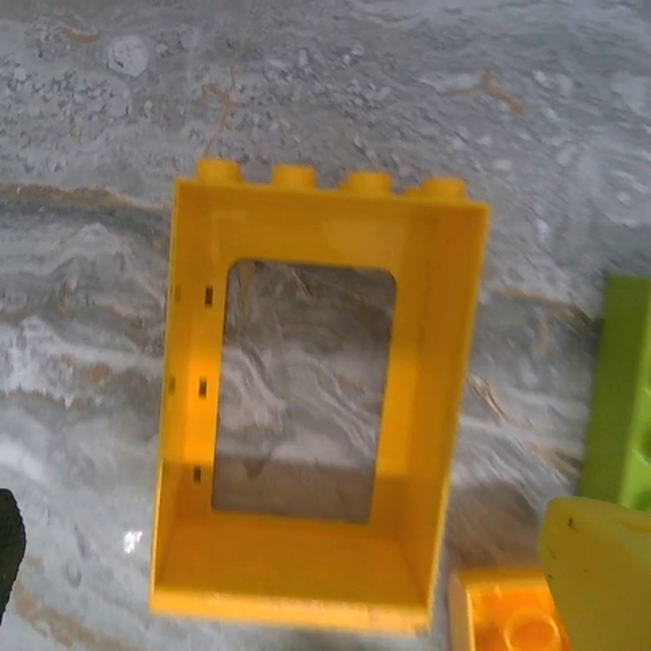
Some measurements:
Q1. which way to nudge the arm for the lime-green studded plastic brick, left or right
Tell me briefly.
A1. The lime-green studded plastic brick? right.

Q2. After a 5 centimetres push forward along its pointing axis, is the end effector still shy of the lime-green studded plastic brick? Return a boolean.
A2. false

